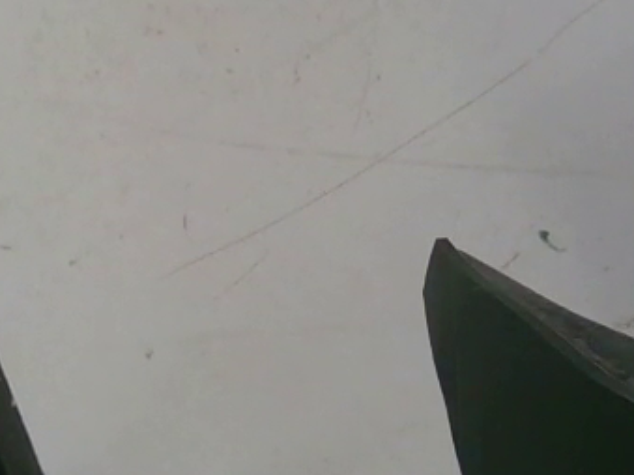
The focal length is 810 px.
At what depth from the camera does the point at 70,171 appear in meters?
0.39

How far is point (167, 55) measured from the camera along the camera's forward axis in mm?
390

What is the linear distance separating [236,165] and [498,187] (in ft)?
0.39

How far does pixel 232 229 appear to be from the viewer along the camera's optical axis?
14.75 inches

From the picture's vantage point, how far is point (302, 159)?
1.228 ft

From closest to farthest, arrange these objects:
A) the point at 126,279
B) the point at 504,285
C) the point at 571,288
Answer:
1. the point at 504,285
2. the point at 571,288
3. the point at 126,279

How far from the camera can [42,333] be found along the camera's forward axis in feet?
1.25

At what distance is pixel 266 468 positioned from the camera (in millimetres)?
359

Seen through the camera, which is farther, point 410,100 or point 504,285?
point 410,100

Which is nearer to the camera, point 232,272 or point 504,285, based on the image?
point 504,285

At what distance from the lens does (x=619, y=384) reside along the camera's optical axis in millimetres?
92

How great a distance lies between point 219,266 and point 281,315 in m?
0.04

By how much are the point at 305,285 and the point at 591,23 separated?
6.69 inches

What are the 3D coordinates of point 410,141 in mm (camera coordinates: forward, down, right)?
(369, -44, 40)

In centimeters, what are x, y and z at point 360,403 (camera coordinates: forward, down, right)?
(35.8, 7.0, 1.7)

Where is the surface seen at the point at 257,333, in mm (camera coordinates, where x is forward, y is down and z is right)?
(367, 43, -28)

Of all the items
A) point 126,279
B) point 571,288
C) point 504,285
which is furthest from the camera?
point 126,279

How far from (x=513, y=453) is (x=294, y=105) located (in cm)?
28.2

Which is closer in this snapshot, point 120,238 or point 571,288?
point 571,288

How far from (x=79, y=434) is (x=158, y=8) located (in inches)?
8.31

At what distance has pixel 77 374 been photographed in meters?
0.38

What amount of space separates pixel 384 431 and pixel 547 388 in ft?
0.85

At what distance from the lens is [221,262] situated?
0.37 m
